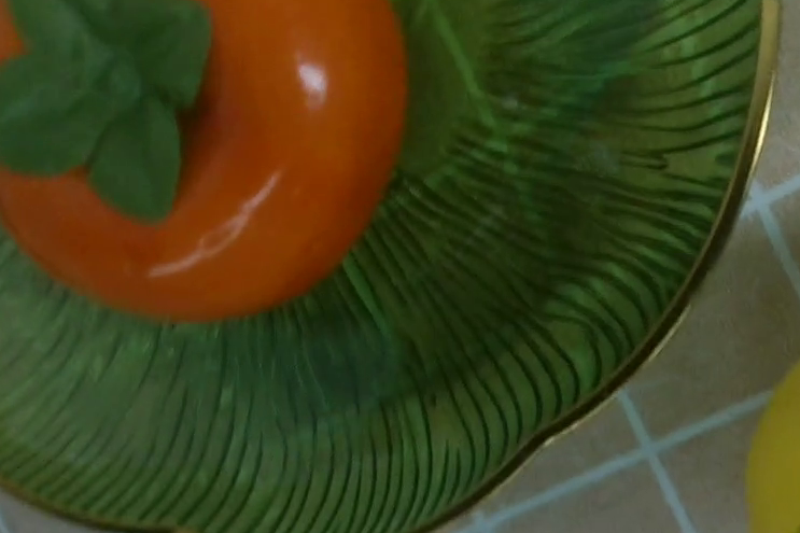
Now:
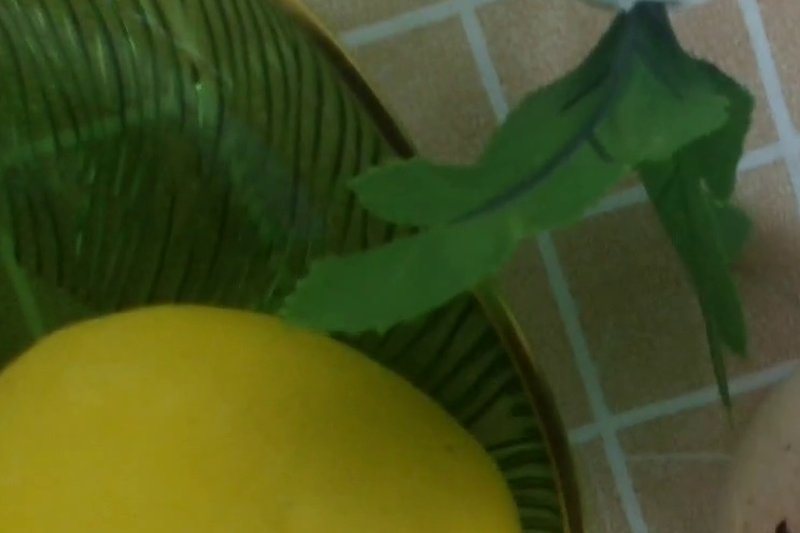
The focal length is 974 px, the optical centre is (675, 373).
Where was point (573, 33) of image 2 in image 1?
out of view
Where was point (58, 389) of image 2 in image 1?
out of view
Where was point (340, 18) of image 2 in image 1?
out of view
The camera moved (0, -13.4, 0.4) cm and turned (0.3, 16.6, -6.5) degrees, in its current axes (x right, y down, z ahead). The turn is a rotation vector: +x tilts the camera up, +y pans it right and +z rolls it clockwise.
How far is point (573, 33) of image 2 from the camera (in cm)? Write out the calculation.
In image 1: out of view, so can't triangulate
Estimated depth ~ 17.4 cm
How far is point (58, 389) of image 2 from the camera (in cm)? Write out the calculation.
In image 1: out of view, so can't triangulate
Estimated depth ~ 13.2 cm
